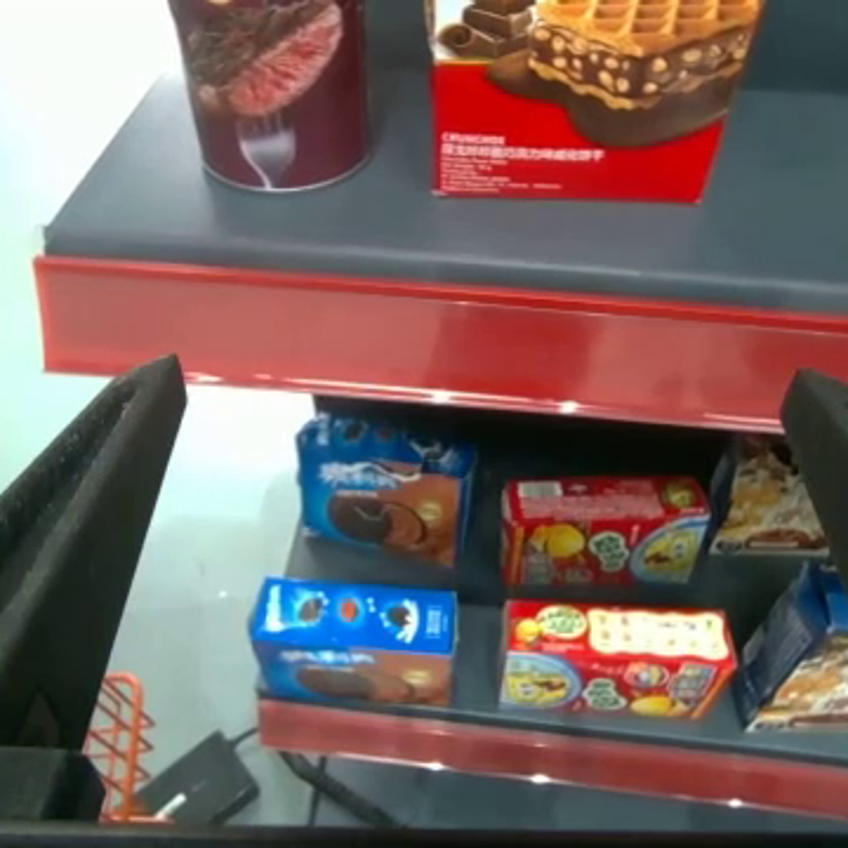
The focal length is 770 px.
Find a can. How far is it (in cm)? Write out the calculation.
Pixel: (272, 50)
Edge pixels: (191, 95), (366, 95)
Apparent size = 366 - 191 = 175 px
Physical size ≈ 5.9 cm
Depth = focal length * physical size / apparent size = 770 * 5.9 / 175 = 26.0 cm
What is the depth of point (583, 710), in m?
0.551
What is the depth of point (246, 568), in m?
1.229
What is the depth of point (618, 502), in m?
0.576
